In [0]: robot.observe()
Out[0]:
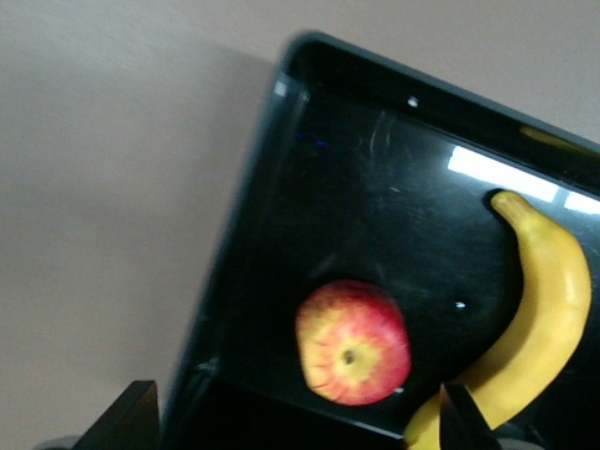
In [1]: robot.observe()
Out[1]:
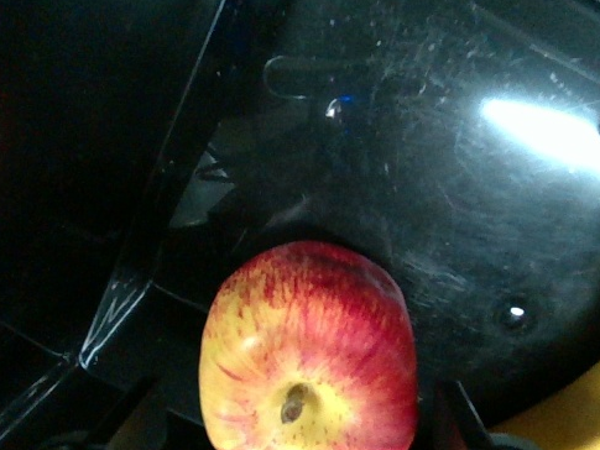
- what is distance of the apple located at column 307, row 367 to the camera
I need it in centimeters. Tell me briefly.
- Around 12.4 cm.
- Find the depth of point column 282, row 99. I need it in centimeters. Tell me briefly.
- Looks like 16.9 cm.
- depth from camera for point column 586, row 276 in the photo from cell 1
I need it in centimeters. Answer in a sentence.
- Point column 586, row 276 in the photo from cell 1 sits about 17.4 cm away.
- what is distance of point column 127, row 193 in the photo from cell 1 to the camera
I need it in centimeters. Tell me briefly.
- About 17.3 cm.
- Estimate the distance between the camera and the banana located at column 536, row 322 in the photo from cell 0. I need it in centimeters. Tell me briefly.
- I'd estimate 29.7 cm.
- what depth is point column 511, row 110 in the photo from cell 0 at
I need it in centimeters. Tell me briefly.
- Around 21.2 cm.
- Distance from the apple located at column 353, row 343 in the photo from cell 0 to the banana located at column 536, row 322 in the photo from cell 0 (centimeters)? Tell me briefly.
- Roughly 12.4 cm in a straight line.
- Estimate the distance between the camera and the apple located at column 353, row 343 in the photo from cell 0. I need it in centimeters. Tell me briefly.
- Its depth is about 27.2 cm.
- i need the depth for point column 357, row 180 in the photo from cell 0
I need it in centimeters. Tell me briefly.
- Estimated at 31.8 cm.
